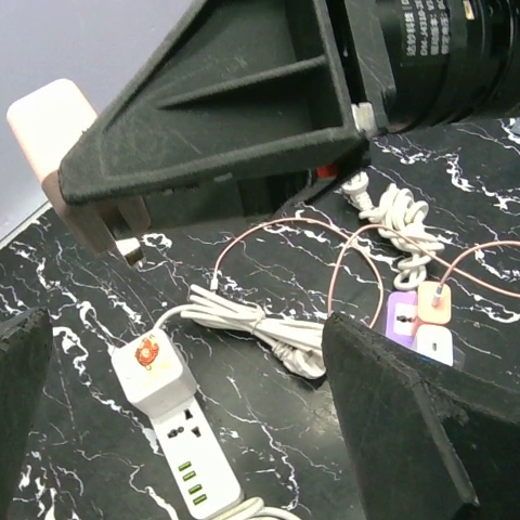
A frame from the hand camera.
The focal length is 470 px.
Q1. Suppose this picture is shown in an ordinary, unmirrored preview. Does the purple power strip at (403, 300) appear on the left or right side of the white power strip at (155, 376)?
A1. Right

Q2. Listing them right to left as the camera sees them, which should I name first, the white power strip at (155, 376) or the purple power strip at (403, 300)?
A2. The purple power strip

